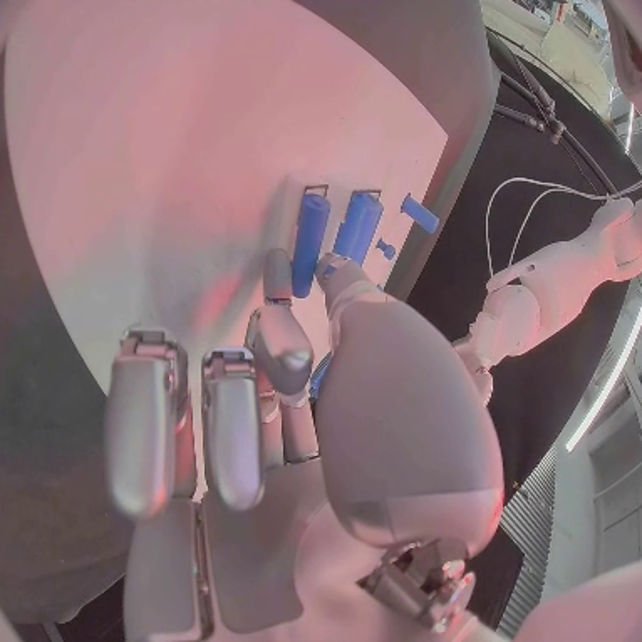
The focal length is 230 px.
camera depth of pixel column 377, row 99: 12.2 centimetres
deeper of pixel column 171, row 279 and pixel column 349, row 213: pixel column 349, row 213
farther object (pixel column 497, row 156 | pixel column 240, row 186): pixel column 497, row 156
true distance pixel column 377, row 99 to pixel column 171, row 279: 15.1 centimetres
depth of pixel column 307, row 170: 11.5 centimetres
depth of pixel column 299, row 77: 8.0 centimetres
